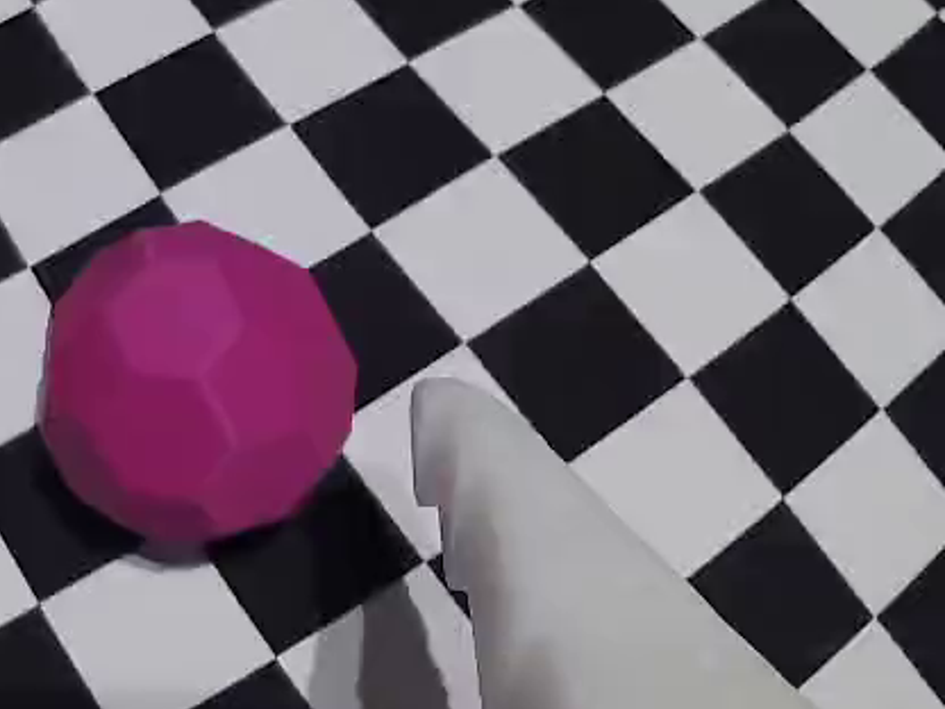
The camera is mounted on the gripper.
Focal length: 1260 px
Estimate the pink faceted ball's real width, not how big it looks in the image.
32 mm

